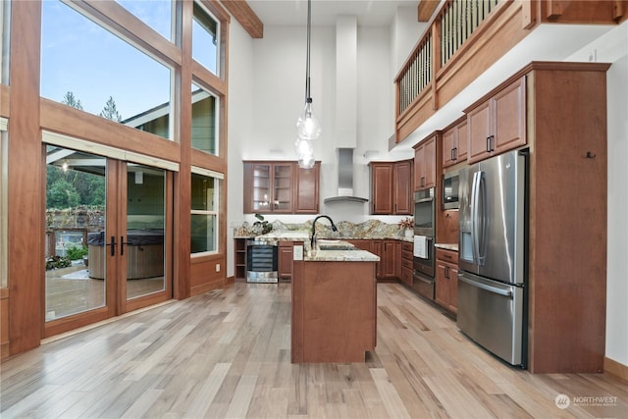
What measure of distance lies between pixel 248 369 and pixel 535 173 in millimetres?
2841

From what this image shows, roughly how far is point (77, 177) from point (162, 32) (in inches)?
98.4

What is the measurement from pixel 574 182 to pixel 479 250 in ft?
3.14

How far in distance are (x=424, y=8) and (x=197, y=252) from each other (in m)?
6.39

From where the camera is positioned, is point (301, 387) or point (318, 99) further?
point (318, 99)

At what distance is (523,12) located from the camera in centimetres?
240

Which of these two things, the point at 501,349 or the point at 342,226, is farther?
the point at 342,226

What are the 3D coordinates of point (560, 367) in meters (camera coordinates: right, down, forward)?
(1.99, 1.28, 2.66)

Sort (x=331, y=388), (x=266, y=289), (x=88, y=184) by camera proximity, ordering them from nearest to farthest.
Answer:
(x=331, y=388) → (x=88, y=184) → (x=266, y=289)

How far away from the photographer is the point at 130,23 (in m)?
4.12

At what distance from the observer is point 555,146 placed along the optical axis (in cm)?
270

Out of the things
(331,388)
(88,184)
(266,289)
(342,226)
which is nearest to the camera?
(331,388)

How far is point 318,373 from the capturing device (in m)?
2.64

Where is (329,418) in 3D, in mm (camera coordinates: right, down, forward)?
(93, 1275, 2012)

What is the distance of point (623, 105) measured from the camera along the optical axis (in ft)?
8.53

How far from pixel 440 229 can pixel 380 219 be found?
2.42m

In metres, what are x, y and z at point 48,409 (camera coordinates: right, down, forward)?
(-1.70, 1.28, 2.11)

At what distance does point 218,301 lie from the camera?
502 cm

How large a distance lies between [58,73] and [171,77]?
1765mm

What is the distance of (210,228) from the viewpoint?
607cm

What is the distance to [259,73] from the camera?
7605 millimetres

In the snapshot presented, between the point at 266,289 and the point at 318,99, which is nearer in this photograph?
the point at 266,289

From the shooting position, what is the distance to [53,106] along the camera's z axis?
329 centimetres
